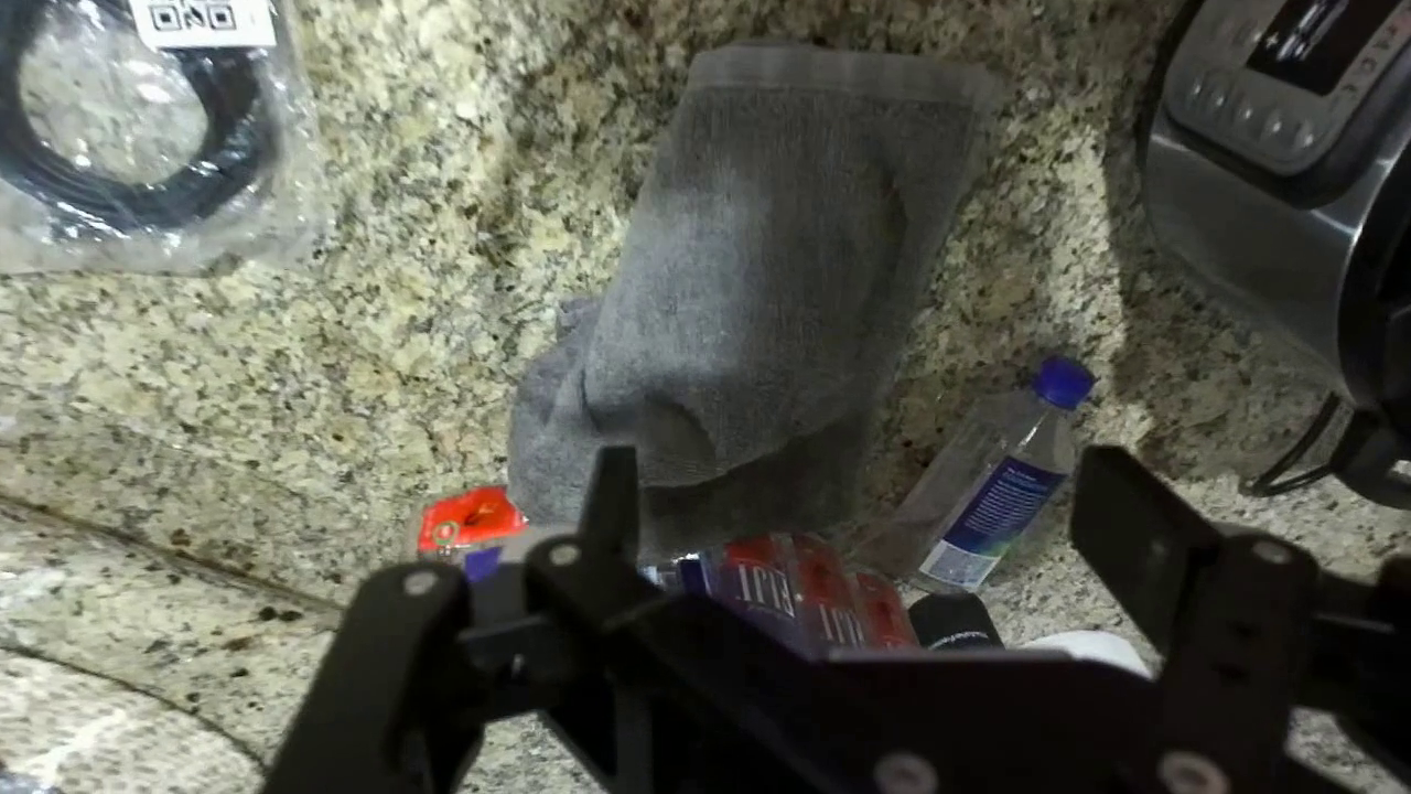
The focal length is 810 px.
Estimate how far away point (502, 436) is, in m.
0.516
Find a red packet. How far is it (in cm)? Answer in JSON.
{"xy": [469, 519], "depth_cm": 49.3}
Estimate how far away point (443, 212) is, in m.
0.428
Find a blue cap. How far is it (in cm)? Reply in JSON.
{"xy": [1065, 383], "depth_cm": 48.1}
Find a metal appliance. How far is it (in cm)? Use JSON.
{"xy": [1257, 242], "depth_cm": 34.2}
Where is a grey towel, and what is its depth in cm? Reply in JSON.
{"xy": [761, 264], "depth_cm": 39.7}
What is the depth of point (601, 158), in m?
0.420
